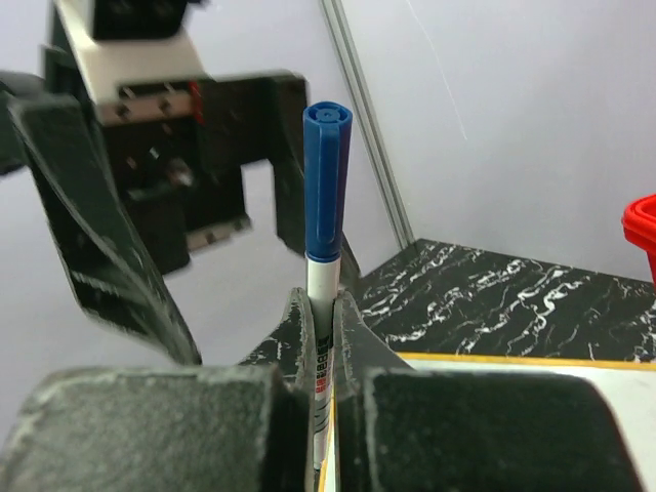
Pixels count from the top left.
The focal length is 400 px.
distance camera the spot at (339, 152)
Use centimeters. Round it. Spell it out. ten centimetres
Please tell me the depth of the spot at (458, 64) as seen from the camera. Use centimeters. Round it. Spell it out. sixty-four centimetres
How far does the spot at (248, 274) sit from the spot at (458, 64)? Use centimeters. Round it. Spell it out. fifty-three centimetres
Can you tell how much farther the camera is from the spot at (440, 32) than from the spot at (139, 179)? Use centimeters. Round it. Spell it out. forty-three centimetres
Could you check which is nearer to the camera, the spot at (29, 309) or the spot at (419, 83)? the spot at (29, 309)
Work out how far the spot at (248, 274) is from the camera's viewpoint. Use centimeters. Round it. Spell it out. seventy-nine centimetres
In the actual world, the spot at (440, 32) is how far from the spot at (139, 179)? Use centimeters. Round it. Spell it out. sixty centimetres
